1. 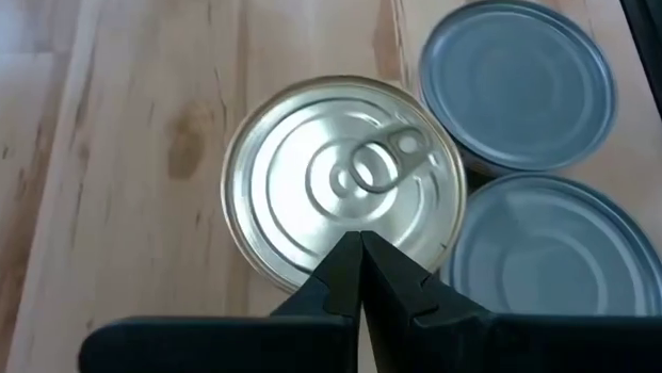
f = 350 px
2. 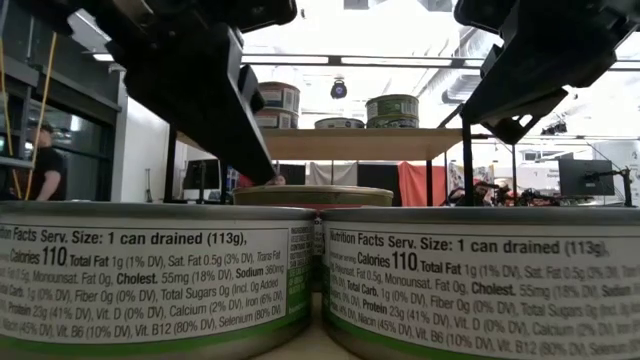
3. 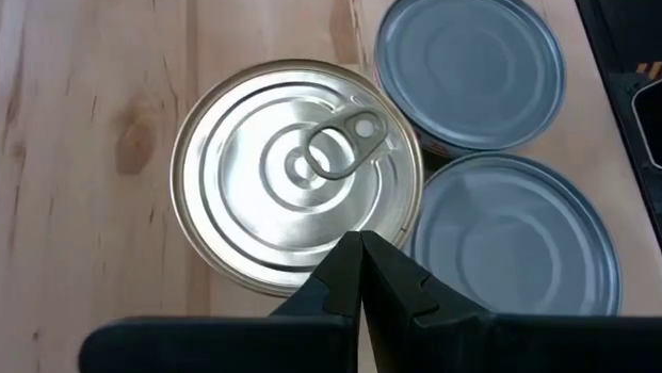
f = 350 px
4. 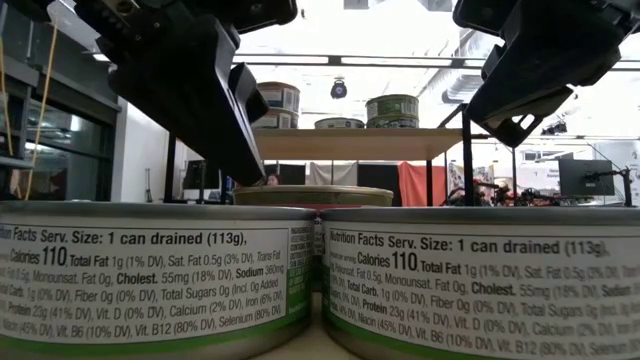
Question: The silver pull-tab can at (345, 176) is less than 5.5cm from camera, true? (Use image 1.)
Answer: No.

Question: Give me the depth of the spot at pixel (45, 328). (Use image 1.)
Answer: 13.9cm.

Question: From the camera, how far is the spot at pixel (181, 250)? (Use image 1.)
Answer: 15.0cm.

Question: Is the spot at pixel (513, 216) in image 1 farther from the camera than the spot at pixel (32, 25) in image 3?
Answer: No.

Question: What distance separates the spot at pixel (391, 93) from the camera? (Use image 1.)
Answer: 12.5cm.

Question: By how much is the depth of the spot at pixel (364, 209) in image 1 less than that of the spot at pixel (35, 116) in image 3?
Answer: 3.7cm.

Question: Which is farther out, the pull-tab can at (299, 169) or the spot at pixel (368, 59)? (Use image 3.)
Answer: The spot at pixel (368, 59).

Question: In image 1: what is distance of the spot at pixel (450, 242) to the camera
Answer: 11.2cm.

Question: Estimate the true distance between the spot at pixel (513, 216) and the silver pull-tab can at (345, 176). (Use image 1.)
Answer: 6.4cm.

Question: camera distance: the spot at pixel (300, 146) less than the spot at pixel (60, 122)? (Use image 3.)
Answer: Yes.

